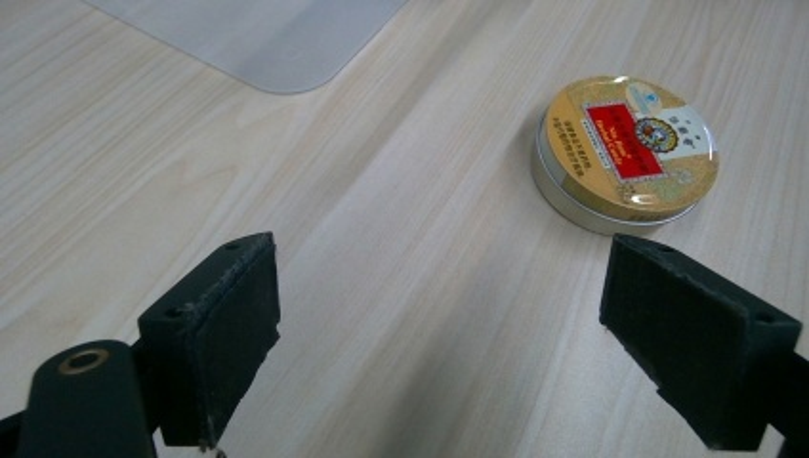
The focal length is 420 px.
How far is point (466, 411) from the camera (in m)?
0.14
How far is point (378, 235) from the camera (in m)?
0.17
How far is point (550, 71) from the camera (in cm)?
21.7
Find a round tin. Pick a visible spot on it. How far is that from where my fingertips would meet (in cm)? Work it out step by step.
Where the fingertips would meet: pixel (439, 256), depth ≈ 11.4 cm
Round tin: pixel (624, 161), depth ≈ 16.3 cm
Ahead = object depth − fingertip depth = 16.3 − 11.4 = 4.9 cm
Right of the fingertips ≈ 7.7 cm
Down from the fingertips ≈ -3.4 cm
Straight-line distance = √(ahead² + right² + down²) = √(4.9² + 7.7² + (-3.4)²) = 9.7 cm
